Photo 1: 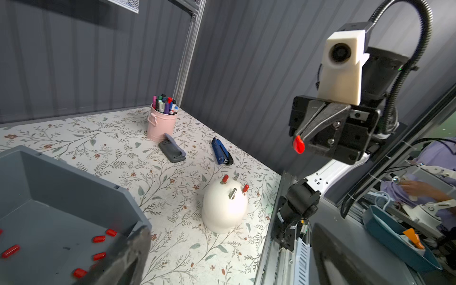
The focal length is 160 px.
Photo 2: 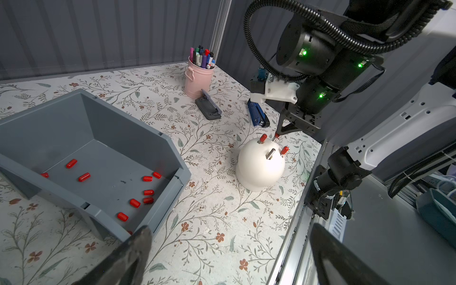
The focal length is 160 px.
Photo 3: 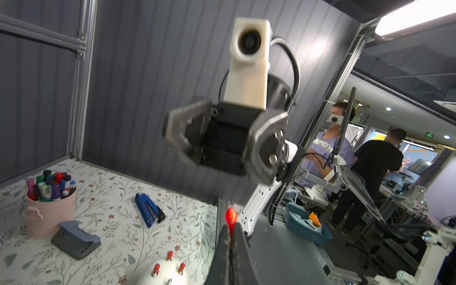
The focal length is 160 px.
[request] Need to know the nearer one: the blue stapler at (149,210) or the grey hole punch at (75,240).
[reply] the grey hole punch
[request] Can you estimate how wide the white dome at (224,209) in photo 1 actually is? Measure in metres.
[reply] around 0.113 metres
